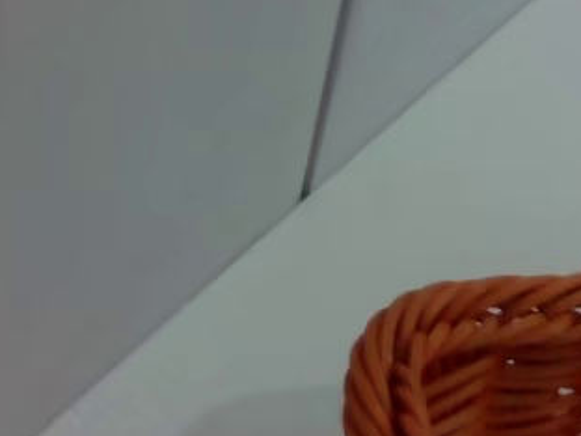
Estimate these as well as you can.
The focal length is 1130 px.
How far off is pixel (45, 183) from whoever took this picture?
=> 24.0 cm
Is pixel (496, 95) or pixel (148, 237) the nearer one?
=> pixel (148, 237)
Depth of pixel (174, 259) from the viewer?
=> 31.6 cm
For this image, determine the depth of pixel (237, 109).
=> 29.6 cm
Now find how far pixel (148, 237) is from pixel (496, 95).
=> 17.5 cm
Which is nearer to the camera, would you say: pixel (542, 36) or pixel (380, 245)?
=> pixel (380, 245)
